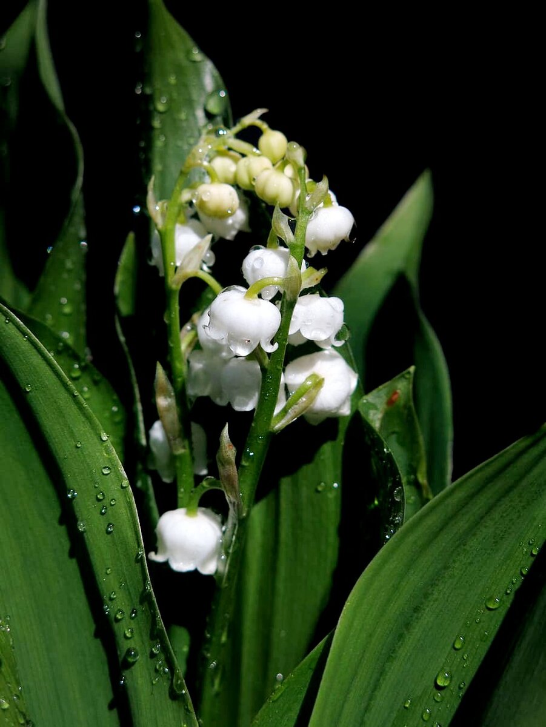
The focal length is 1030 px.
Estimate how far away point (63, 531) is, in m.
0.111
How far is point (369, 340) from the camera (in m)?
0.162
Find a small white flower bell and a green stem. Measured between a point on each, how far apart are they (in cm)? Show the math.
Small white flower bell: pixel (243, 321), depth ≈ 10.6 cm
Green stem: pixel (248, 487), depth ≈ 11.5 cm
Offset in the image plane ≈ 1.8 cm
Depth offset = 11.5 - 10.6 = 0.9 cm
Total distance = √(offset in the image plane² + depth offset²) = √(1.8² + 0.9²) = 2.0 cm
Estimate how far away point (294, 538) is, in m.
0.133
